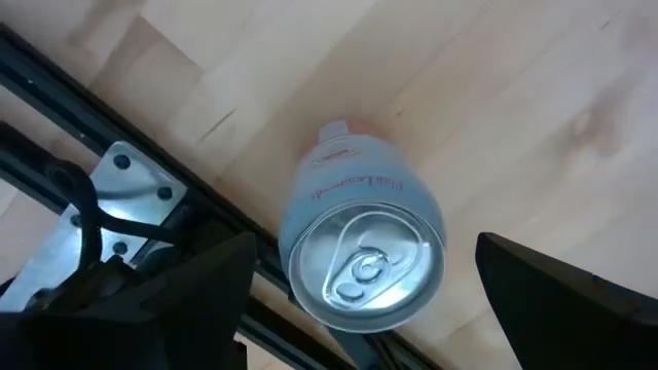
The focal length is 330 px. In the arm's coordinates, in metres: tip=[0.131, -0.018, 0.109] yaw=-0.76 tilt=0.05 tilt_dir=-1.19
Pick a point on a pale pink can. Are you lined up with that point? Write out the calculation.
Pale pink can: at (362, 252)
Going straight down, the gripper lands at: (362, 245)
Error right in the picture ≈ 0.000 m
Error up in the picture ≈ -0.003 m
Picture right, in the arm's axes = (cos(yaw), sin(yaw)) = (cos(-0.76), sin(-0.76)) = (0.725, -0.689)
Picture up, in the arm's axes = (-sin(yaw), cos(yaw)) = (0.689, 0.725)
Move = error right × picture right + error up × picture up = 0.000 × (0.725, -0.689) + (-0.003) × (0.689, 0.725) = (-0.002, -0.002) m
New position = tip + move = (0.131, -0.018) + (-0.002, -0.002) = (0.129, -0.020) m
Distance to move = √((-0.002)² + (-0.002)²) = 0.003 m
Lined up (within 0.02 m)? 0.003 < 0.02, so yes
